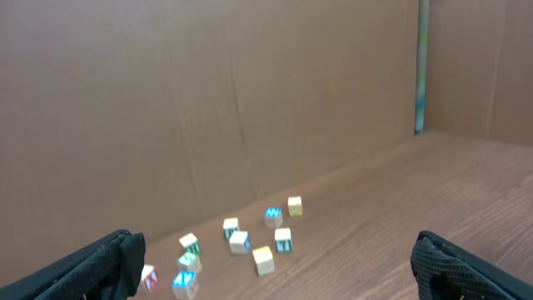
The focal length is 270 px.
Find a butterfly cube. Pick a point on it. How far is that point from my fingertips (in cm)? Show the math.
Where the fingertips would meet: pixel (264, 246), depth ≈ 9.5 cm
Butterfly cube: pixel (186, 282), depth ≈ 44.2 cm
Forward = object depth − fingertip depth = 44.2 − 9.5 = 34.7 cm
Right of the fingertips ≈ -13.3 cm
Down from the fingertips ≈ 18.2 cm
Total distance = √(forward² + right² + down²) = √(34.7² + (-13.3)² + 18.2²) = 41.4 cm
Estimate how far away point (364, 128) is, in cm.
86.9
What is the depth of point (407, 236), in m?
0.51
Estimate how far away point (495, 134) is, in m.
0.85
